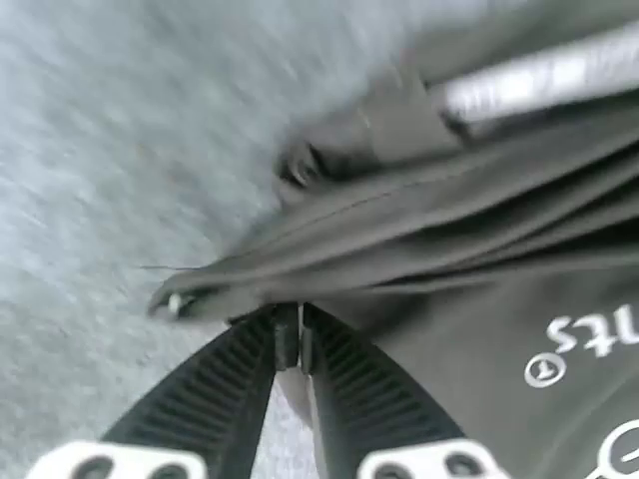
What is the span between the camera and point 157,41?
0.117 meters

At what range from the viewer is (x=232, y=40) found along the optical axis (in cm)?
11.6

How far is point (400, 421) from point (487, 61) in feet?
0.296

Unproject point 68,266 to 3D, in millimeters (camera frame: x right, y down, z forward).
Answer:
(-88, 9, 152)

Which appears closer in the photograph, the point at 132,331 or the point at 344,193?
the point at 344,193

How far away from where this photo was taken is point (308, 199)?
0.130 metres

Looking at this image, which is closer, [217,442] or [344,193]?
[217,442]

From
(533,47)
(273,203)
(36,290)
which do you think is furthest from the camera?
(36,290)

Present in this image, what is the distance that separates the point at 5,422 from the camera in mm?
190

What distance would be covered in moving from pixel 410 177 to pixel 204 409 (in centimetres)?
7.7

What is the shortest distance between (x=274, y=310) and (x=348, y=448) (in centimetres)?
5.3

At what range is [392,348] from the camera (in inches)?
5.88

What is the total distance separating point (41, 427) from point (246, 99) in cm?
16.8

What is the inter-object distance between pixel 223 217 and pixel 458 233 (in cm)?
7.2

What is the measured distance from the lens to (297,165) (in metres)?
0.130

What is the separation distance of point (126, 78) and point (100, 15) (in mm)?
16

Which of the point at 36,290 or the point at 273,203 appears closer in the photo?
the point at 273,203

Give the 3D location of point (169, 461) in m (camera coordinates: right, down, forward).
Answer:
(-0.026, 0.036, 0.073)

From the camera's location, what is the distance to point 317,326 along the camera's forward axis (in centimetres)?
12.1

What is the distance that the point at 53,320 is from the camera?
0.163m

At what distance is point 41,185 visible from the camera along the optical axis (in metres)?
0.137

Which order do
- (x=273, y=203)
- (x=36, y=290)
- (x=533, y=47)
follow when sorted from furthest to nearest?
(x=36, y=290)
(x=273, y=203)
(x=533, y=47)

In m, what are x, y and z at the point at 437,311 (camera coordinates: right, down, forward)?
(0.035, 0.023, 0.145)
